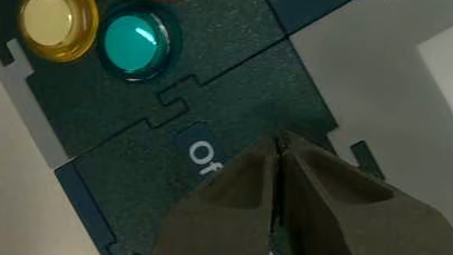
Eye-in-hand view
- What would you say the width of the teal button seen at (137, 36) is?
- roughly 23 millimeters
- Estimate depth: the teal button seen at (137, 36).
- roughly 171 millimeters
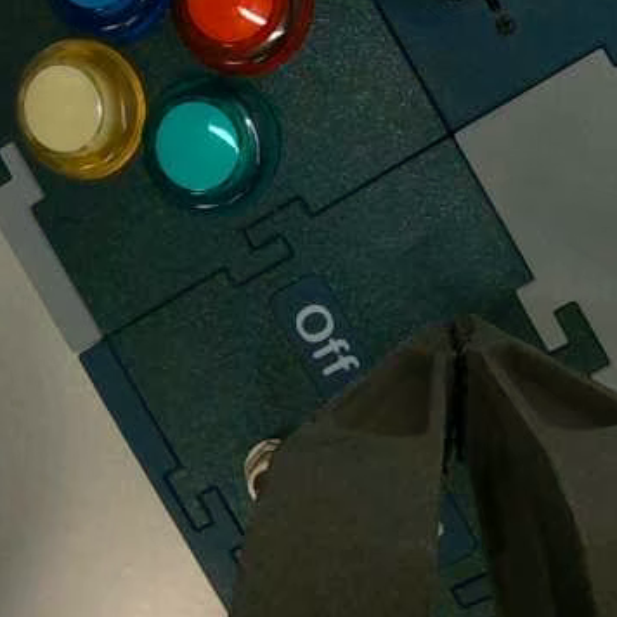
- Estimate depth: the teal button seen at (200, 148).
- roughly 164 millimeters
